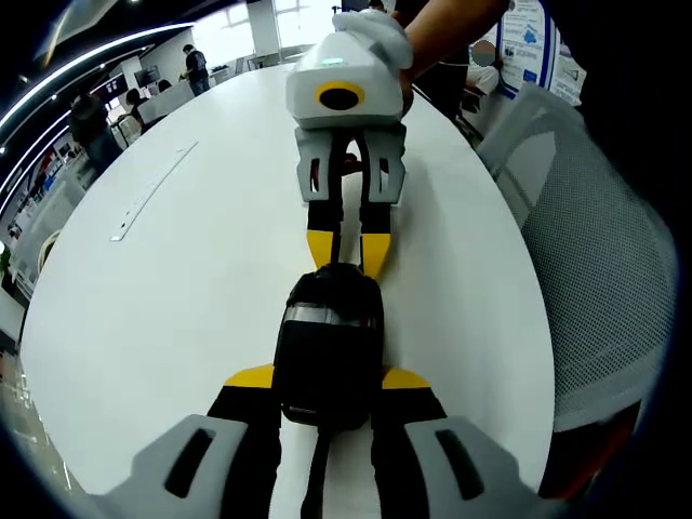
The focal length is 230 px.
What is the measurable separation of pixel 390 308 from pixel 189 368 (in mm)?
179

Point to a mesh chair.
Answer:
(606,270)

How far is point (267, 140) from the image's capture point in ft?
1.160

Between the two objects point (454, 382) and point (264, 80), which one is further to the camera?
point (264, 80)

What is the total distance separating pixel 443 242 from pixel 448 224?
28 mm

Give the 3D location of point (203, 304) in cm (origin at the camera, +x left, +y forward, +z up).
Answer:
(12.2, 18.5, -3.7)

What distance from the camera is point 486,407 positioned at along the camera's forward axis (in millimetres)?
124

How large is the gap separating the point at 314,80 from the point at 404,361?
7.89 inches

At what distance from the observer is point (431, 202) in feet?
0.796

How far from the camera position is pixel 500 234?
0.214m

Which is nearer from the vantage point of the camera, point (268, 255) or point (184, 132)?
point (268, 255)

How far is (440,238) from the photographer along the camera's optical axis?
0.700 ft

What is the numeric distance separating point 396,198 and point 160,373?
253 millimetres

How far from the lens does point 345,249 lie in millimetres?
211

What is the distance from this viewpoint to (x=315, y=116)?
12.9 cm

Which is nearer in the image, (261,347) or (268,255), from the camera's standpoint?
(261,347)

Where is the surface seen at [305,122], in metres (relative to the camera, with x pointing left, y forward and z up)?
(0.022, 0.142, 0.103)

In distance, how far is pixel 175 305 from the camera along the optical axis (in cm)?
18.4
